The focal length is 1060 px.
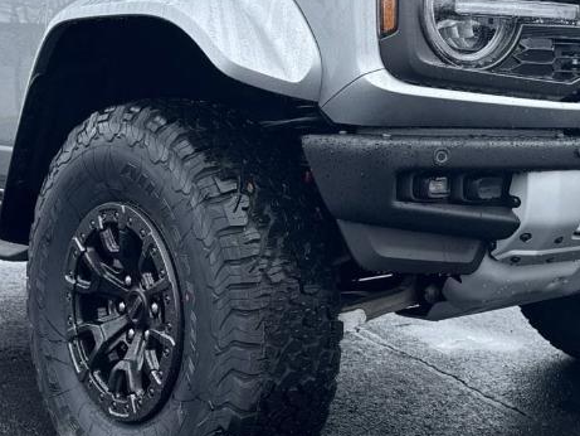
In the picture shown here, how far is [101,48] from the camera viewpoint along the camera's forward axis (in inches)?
116

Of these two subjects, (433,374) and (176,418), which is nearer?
(176,418)

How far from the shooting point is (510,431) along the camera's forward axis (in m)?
3.26

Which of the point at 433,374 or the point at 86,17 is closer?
the point at 86,17

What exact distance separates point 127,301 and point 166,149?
0.43 m

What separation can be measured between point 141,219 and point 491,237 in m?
0.84

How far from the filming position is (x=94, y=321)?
277cm

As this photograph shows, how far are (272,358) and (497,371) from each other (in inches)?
72.3

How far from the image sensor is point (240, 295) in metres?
2.27

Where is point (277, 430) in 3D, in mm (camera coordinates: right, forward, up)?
(-27, 2346, -460)

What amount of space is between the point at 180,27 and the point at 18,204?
1.07 metres

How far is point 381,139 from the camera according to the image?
7.23ft

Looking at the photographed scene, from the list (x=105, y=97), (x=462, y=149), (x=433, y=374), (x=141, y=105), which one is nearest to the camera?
(x=462, y=149)

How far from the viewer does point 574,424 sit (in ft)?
10.9

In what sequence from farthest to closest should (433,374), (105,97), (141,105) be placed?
(433,374) → (105,97) → (141,105)

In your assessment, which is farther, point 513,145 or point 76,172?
point 76,172

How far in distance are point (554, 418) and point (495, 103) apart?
1462 millimetres

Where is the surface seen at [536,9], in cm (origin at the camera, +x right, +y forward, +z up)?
(53, 226, 45)

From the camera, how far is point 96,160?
2628 millimetres

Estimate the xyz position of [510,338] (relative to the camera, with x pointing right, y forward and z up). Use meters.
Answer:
(0.91, 4.41, -0.49)

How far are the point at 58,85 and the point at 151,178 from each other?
0.71 meters

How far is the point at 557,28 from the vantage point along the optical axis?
2314mm

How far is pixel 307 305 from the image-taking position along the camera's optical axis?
2.32 metres
